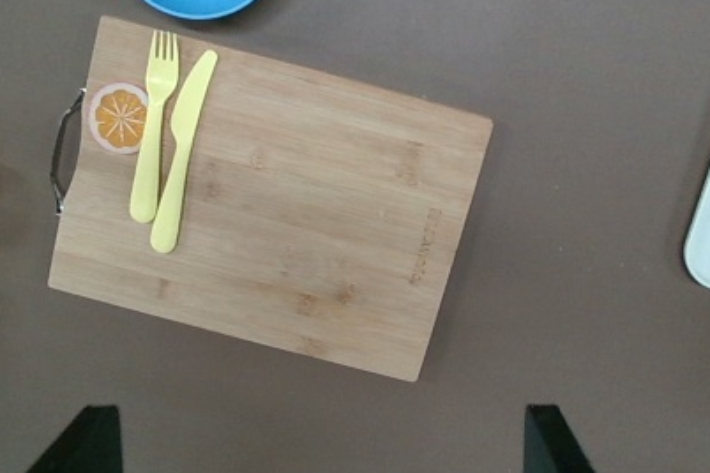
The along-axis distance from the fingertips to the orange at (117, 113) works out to 39.9 centimetres.
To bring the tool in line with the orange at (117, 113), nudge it left.
